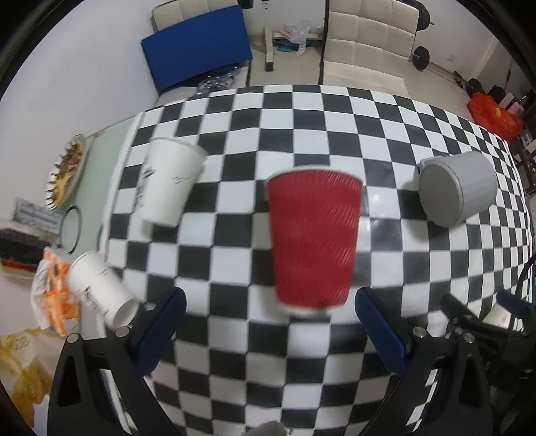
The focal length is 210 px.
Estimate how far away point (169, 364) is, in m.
0.198
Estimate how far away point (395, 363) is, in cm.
6.4
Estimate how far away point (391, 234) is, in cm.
21.1
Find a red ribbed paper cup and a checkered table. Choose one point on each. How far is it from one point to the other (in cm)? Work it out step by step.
Red ribbed paper cup: at (313, 240), depth ≈ 15.0 cm
Checkered table: at (235, 352), depth ≈ 19.8 cm
Difference in the image plane ≈ 14.8 cm
Depth difference = 19.8 − 15.0 = 4.8 cm
Total distance = √(difference in the image plane² + depth difference²) = √(14.8² + 4.8²) = 15.6 cm
